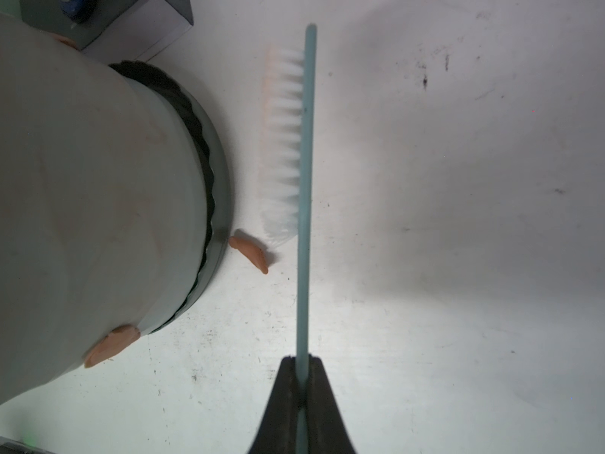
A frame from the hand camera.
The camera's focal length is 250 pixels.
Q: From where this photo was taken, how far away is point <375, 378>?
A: About 16.8cm.
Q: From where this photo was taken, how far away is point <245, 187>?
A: About 19.9cm.
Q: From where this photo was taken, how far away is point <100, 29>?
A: About 21.0cm.
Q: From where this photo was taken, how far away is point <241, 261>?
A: About 20.2cm.
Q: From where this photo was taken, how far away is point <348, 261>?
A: About 17.1cm.
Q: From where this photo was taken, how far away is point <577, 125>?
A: About 13.4cm.
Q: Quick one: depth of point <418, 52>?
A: I'd say 15.7cm.
